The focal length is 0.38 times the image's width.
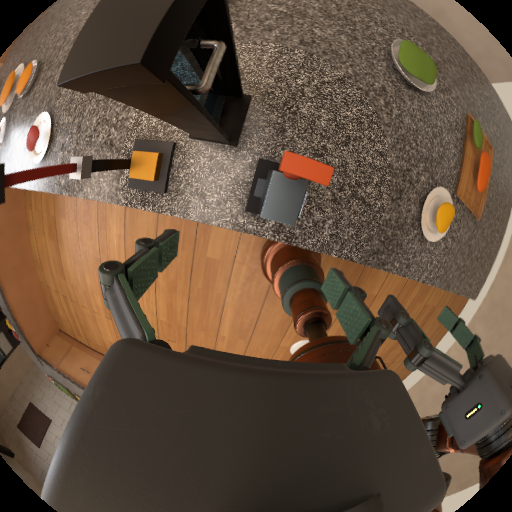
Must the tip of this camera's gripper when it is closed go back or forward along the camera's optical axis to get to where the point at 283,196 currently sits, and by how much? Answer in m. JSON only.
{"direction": "forward", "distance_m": 0.275}

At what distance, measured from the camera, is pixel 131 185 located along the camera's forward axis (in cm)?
60.3

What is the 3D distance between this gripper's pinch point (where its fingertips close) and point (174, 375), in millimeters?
138

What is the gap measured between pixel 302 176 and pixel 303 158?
0.031m

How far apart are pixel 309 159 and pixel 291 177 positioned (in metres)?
0.125

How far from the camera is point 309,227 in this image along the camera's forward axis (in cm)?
70.5

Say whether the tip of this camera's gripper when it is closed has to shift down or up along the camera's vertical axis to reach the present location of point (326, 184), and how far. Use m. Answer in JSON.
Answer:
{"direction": "up", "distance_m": 0.129}

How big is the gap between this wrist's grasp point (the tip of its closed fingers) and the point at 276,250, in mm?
1364

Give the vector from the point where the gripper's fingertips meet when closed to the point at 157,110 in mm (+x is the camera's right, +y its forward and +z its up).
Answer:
(-163, 61, 247)

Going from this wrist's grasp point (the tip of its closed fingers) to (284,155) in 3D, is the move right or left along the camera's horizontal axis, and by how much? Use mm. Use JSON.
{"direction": "right", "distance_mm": 48}

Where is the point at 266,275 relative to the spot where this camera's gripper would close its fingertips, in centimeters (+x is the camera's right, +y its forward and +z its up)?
(8.9, 145.5, -15.8)

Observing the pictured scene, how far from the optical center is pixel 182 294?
1.943 m

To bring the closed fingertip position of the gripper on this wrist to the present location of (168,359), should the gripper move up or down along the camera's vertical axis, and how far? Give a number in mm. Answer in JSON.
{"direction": "down", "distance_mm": 19}

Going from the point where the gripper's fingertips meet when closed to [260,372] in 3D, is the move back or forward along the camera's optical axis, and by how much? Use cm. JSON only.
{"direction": "back", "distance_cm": 12.8}

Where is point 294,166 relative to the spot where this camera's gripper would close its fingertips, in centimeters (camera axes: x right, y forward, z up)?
(6.5, 12.6, 15.3)

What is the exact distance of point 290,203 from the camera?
1.483ft

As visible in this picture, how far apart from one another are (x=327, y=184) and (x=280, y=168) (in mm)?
86

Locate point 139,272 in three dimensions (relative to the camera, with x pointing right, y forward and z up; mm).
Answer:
(-67, 98, -9)

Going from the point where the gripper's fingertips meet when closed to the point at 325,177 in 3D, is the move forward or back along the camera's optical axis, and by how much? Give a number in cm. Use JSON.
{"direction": "forward", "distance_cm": 13.2}

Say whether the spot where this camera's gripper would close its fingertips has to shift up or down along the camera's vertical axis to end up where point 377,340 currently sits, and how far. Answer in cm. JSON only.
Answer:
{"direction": "down", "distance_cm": 4.6}
